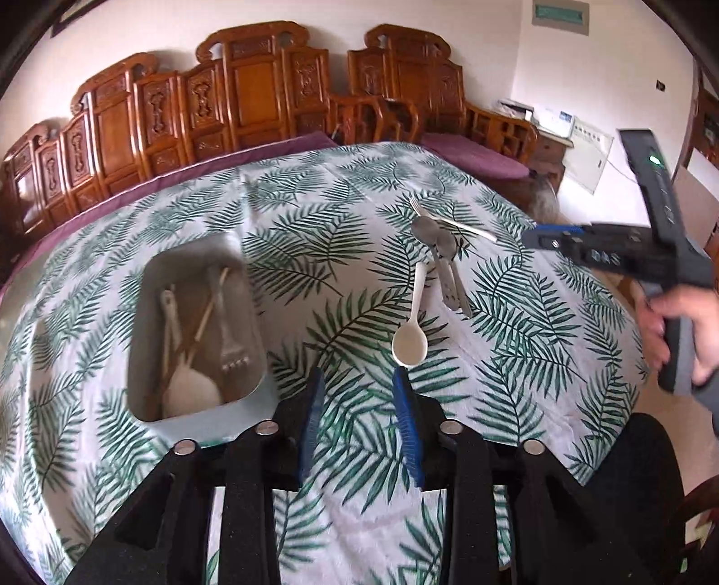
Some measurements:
In terms of distance from the camera, does the spot at x=267, y=282 exceed the spot at x=553, y=134?
[1] No
[2] Yes
-> [1]
Say the depth of the spot at x=420, y=95.
[1] 1.21m
[2] 0.70m
-> [1]
How far is the spot at x=257, y=419 from where the picture was taken?
[1] 0.32m
[2] 0.18m
[3] 0.56m
[4] 0.98m
-> [2]
Report the point-to-point distance between the spot at x=553, y=134 and the spot at x=420, y=95.
[1] 0.80m
[2] 0.38m
-> [1]
Taking depth into account, what's the distance between the spot at x=214, y=482 and the spot at x=474, y=284?
[1] 0.15m
[2] 0.33m
[3] 0.70m
-> [2]
